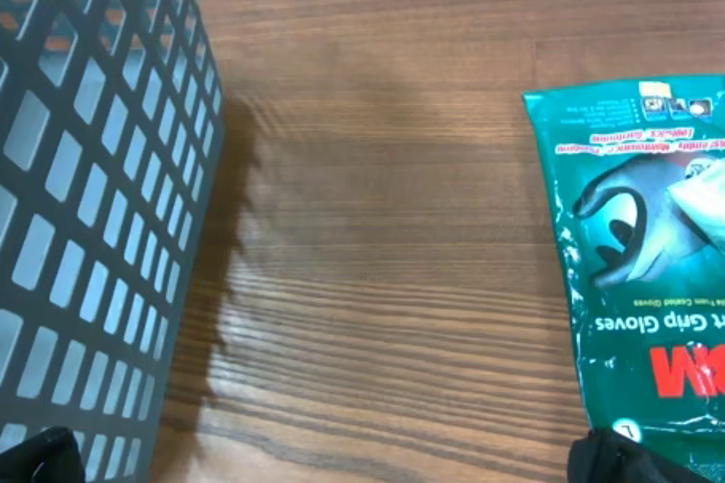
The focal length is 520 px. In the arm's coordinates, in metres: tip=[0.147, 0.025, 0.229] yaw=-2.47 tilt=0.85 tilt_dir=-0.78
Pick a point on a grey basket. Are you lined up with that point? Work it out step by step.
Grey basket: at (23, 134)
Going straight down, the gripper lands at: (385, 473)
Gap right in the picture ≈ -0.113 m
Gap up in the picture ≈ 0.105 m
Picture right, in the arm's axes = (cos(yaw), sin(yaw)) = (cos(-2.47), sin(-2.47)) = (-0.783, -0.622)
Picture up, in the arm's axes = (-sin(yaw), cos(yaw)) = (0.622, -0.783)
Move = gap right × picture right + gap up × picture up = -0.113 × (-0.783, -0.622) + 0.105 × (0.622, -0.783) = (0.154, -0.012) m
Target = tip + move = (0.147, 0.025) + (0.154, -0.012) = (0.301, 0.013) m
Distance to move = √(0.154² + (-0.012)²) = 0.154 m
Lined up (within 0.02 m)? 0.154 ≥ 0.02, so no
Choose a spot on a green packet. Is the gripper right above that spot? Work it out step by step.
Green packet: at (703, 383)
Going straight down, the gripper lands at: (385, 473)
Gap right in the picture ≈ 0.189 m
Gap up in the picture ≈ 0.050 m
Picture right, in the arm's axes = (cos(yaw), sin(yaw)) = (cos(-2.47), sin(-2.47)) = (-0.783, -0.622)
Picture up, in the arm's axes = (-sin(yaw), cos(yaw)) = (0.622, -0.783)
Move = gap right × picture right + gap up × picture up = 0.189 × (-0.783, -0.622) + 0.050 × (0.622, -0.783) = (-0.117, -0.157) m
Target = tip + move = (0.147, 0.025) + (-0.117, -0.157) = (0.030, -0.132) m
Distance to move = √((-0.117)² + (-0.157)²) = 0.196 m
Lined up (within 0.02 m)? 0.196 ≥ 0.02, so no
